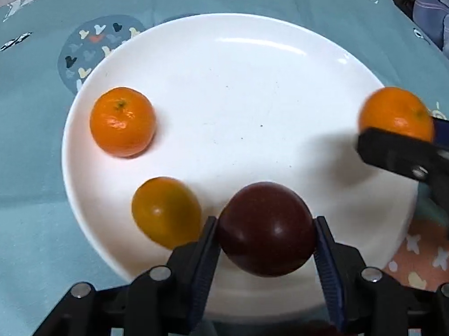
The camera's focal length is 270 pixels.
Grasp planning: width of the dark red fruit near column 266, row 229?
4.0 cm
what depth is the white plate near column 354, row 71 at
23.6 cm
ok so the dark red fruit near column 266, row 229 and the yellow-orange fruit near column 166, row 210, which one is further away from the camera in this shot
the yellow-orange fruit
